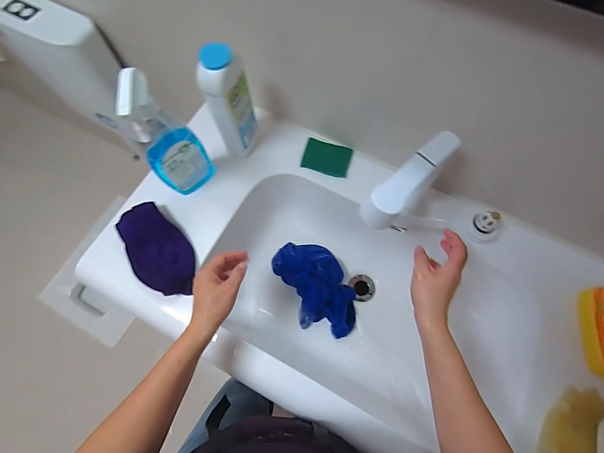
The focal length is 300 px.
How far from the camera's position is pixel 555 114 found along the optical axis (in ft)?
1.54

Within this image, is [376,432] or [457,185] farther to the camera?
[457,185]

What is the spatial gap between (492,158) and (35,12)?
3.312ft

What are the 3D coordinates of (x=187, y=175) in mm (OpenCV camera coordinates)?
(-215, -96, 568)

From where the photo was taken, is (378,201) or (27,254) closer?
(378,201)

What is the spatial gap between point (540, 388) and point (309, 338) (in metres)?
0.40

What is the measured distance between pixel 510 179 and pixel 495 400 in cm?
39.1

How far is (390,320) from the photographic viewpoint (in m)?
0.65

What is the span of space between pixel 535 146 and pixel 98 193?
7.143 feet

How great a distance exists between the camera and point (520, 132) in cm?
51.6

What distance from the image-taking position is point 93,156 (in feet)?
6.08

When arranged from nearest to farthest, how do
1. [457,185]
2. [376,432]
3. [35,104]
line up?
[376,432] < [457,185] < [35,104]

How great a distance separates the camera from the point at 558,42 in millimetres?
420

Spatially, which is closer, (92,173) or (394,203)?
(394,203)

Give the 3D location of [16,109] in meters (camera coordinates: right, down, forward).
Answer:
(-1.506, -0.620, 1.600)

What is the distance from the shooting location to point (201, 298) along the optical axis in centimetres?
42.3

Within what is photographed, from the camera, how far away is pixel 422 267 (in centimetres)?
43.2

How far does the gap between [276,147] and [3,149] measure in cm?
184.9

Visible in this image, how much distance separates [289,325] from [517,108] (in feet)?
1.89

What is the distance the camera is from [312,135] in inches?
25.36

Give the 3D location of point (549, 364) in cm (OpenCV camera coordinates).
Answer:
(41.5, 23.1, 50.8)

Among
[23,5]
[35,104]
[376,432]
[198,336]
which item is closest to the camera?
[198,336]

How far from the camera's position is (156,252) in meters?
0.52
